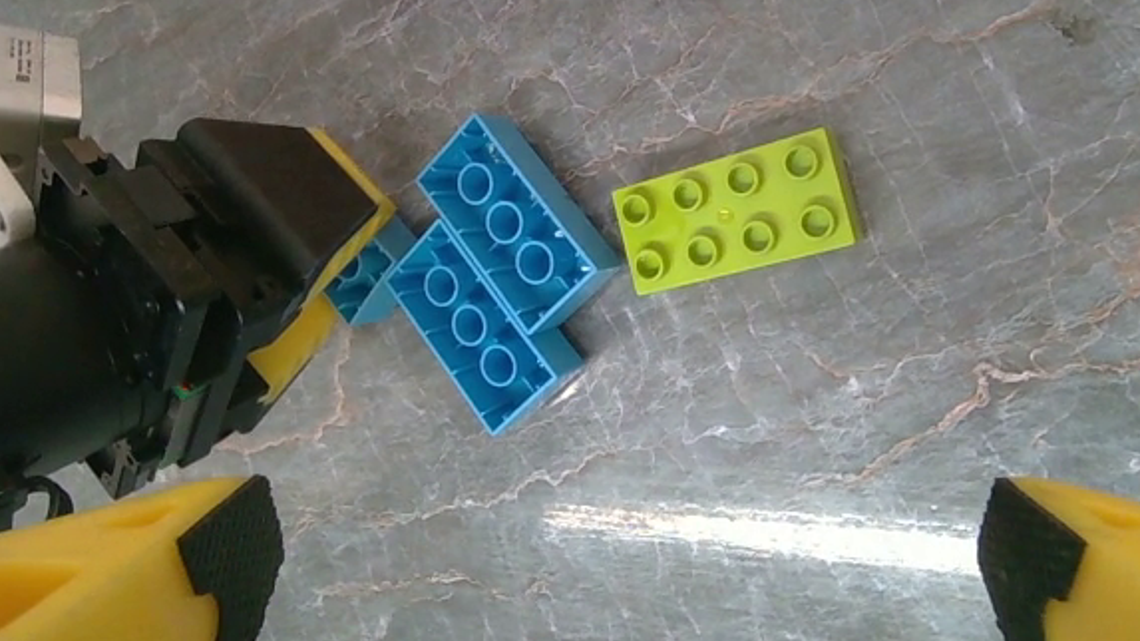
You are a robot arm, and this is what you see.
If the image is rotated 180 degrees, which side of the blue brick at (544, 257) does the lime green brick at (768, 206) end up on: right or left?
left
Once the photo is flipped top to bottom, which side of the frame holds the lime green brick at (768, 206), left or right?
right
